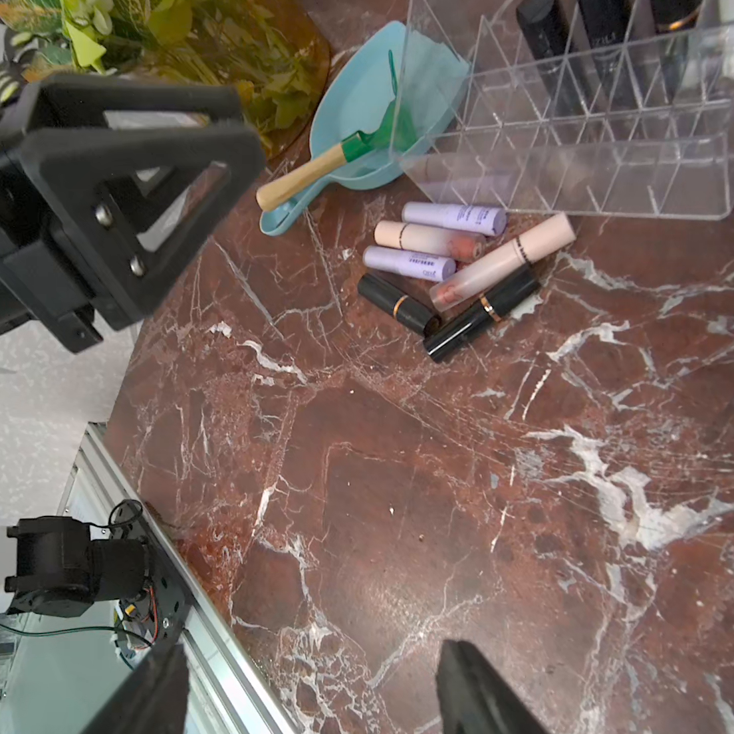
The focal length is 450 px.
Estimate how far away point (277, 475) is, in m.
0.423
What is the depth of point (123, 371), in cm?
76.6
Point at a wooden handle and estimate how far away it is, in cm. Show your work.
Pixel: (273, 195)
Endpoints: (258, 203), (344, 154)
Size in pixels = sqrt((344 - 258)^2 + (203 - 154)^2) = 99 px
True size ≈ 8.7 cm
Distance from the camera = focal length * true size / size in pixels = 450 * 8.7 / 99 = 39.5 cm
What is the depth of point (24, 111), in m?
0.172
